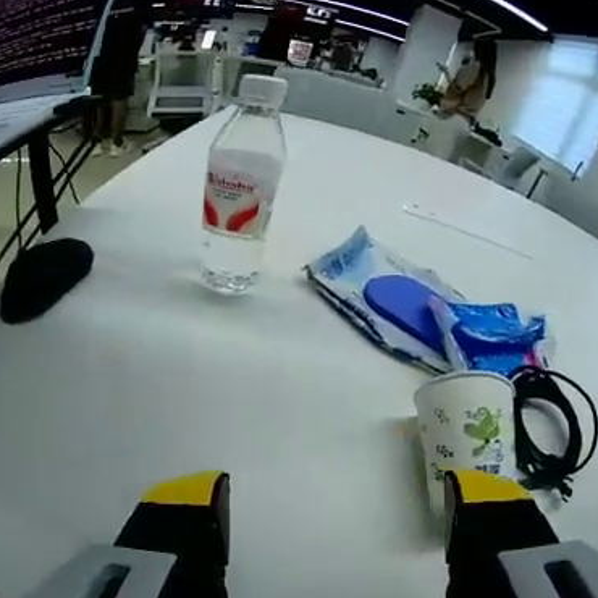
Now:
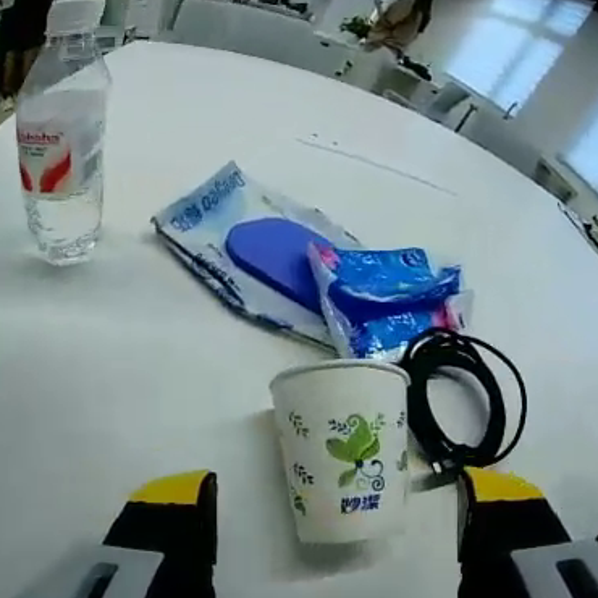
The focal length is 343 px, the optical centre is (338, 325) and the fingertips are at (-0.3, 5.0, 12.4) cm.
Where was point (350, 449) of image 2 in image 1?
[481, 431]
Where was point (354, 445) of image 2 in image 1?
[483, 428]
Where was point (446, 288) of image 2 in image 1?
[535, 333]
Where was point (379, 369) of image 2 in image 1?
[496, 379]
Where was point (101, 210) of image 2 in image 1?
[261, 255]
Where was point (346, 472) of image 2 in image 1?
[478, 447]
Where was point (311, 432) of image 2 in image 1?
[451, 420]
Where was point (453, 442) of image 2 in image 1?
[542, 451]
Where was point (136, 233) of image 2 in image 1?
[289, 277]
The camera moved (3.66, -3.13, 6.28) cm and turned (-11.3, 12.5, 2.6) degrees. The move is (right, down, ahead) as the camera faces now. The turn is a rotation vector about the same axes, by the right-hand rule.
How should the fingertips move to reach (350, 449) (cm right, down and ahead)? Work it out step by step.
In image 1: (481, 431)
Lens distortion: noticeable, but triangulation still works here
Without the rotation = (481, 431) rotated by (11.3, -12.5, -2.6) degrees = (398, 352)
Parallax in y = 352 - 449 = -97 px
Pixels from centre = 352 - 325 = 27 px
Depth = (focal length × move down - pixels from centre × move ahead) / parallax = (343 × (-3.13) - 27 × 6.28) / (-97) = (-1073.59 - 169.56) / (-97) = -1243.15 / (-97) = 12.8 cm
Right of the camera ≈ 0.5 cm
Down from the camera ≈ 4.8 cm
From the fingertips = (right, down, depth) - fingertips = (0.5, 4.8, 12.8) - (-0.3, 5.0, 12.4) = (0.8, -0.2, 0.4) cm
Between the fingers? yes
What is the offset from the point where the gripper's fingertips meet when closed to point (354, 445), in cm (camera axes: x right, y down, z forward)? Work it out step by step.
In image 1: (483, 428)
Lens distortion: noticeable, but triangulation still works here
Without the rotation = (483, 428) rotated by (11.3, -12.5, -2.6) degrees = (400, 349)
Parallax in y = 349 - 445 = -96 px
Pixels from centre = 349 - 325 = 24 px
Depth = (focal length × move down - pixels from centre × move ahead) / parallax = (343 × (-3.13) - 24 × 6.28) / (-96) = (-1073.59 - 150.72) / (-96) = -1224.31 / (-96) = 12.8 cm
Right of the camera ≈ 0.6 cm
Down from the camera ≈ 4.6 cm
From the fingertips = (right, down, depth) - fingertips = (0.6, 4.6, 12.8) - (-0.3, 5.0, 12.4) = (0.9, -0.4, 0.4) cm
Between the fingers? yes
